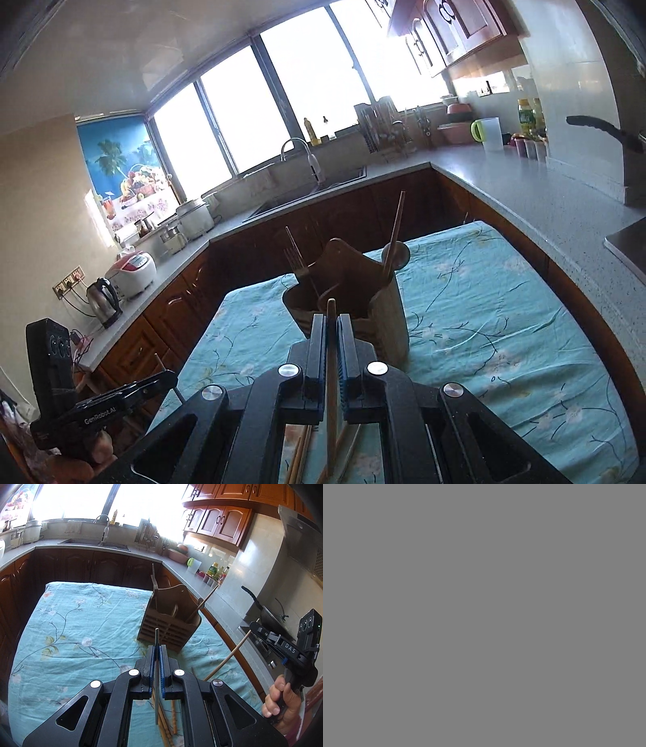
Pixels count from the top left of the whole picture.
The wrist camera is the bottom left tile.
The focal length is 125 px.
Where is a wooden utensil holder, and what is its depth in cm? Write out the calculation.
Pixel: (169, 621)
Endpoints: (147, 606), (200, 624)
Size in the image = √((200 - 147)² + (624 - 606)²) = 56 px
True size ≈ 14.6 cm
Distance = focal length · true size / size in the image = 125 · 14.6 / 56 = 32.6 cm
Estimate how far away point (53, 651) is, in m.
0.227
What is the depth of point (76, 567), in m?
0.991
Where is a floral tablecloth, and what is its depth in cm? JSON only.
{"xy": [76, 629], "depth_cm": 30.9}
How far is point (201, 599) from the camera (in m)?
0.361
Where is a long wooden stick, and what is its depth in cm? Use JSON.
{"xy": [207, 597], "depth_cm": 34.1}
